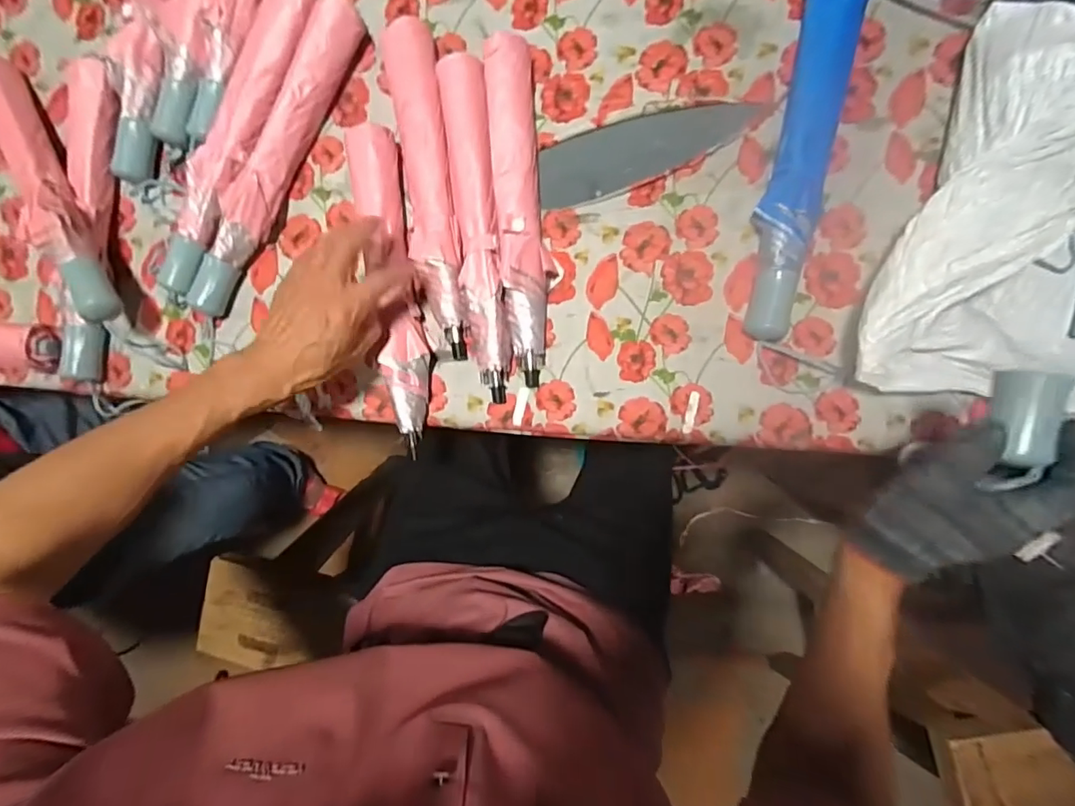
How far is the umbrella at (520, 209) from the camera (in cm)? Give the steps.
Opposite edges: (505, 31), (535, 390)
True size ≈ 35.1 cm
Apparent size = √((535 − 505)² + (390 − 31)²) = 360 px
Focal length ≈ 530 px
Distance = focal length × true size / apparent size = 530 × 35.1 / 360 = 51.7 cm
